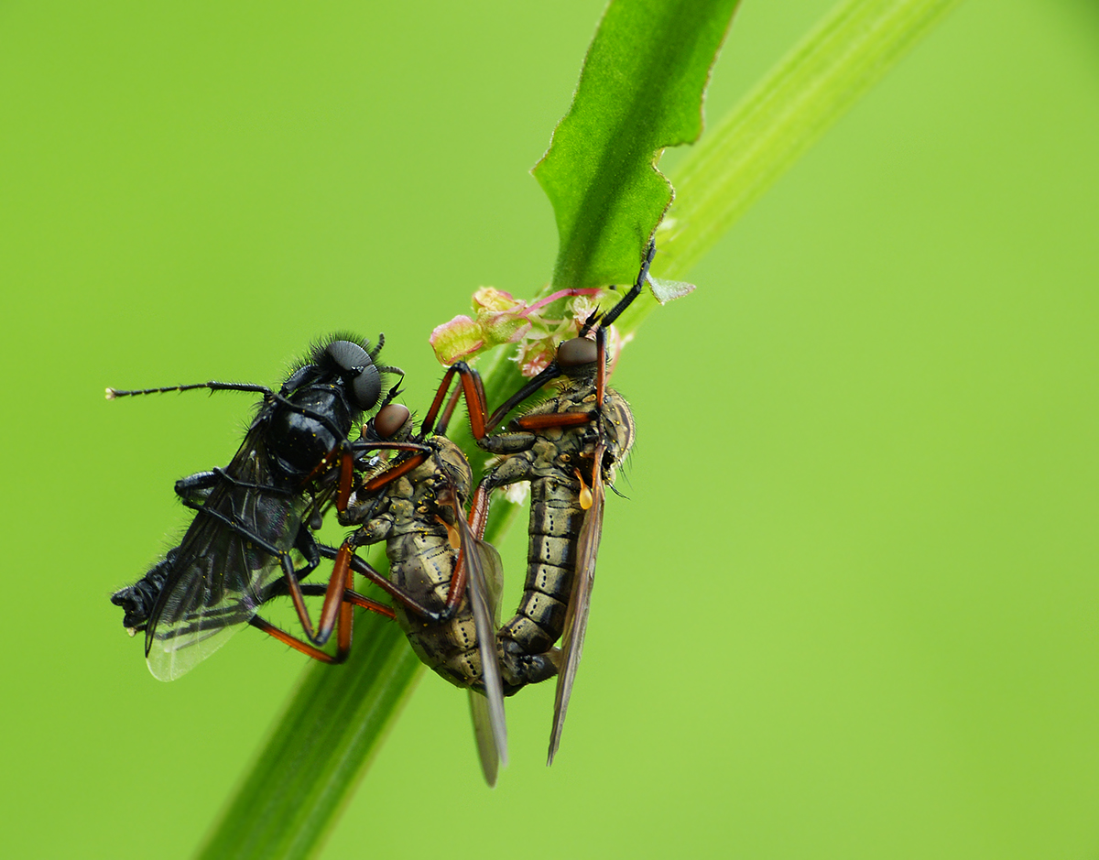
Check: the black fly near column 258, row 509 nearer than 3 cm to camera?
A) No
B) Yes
A

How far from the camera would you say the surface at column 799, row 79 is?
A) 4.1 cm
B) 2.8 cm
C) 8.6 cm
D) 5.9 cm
A

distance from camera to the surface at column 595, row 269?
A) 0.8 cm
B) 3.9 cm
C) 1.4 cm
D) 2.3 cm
B

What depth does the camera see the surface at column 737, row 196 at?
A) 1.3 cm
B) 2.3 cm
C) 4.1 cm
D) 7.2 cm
C

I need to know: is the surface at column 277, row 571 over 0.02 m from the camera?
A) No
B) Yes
B

